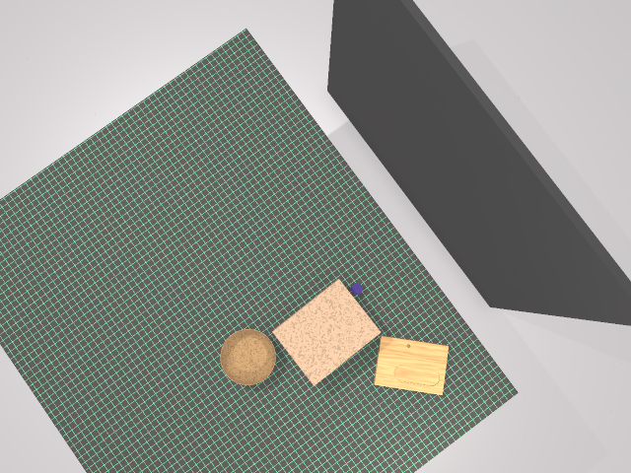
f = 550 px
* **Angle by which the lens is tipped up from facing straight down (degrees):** 5
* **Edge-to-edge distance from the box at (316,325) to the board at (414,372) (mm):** 14
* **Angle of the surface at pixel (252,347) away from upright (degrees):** 90
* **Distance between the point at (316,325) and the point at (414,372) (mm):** 240
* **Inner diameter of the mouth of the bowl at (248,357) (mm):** 111
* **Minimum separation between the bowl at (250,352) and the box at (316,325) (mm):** 17
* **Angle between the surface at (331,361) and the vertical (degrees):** 90
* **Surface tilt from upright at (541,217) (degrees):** 0
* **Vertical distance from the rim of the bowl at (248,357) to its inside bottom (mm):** 37
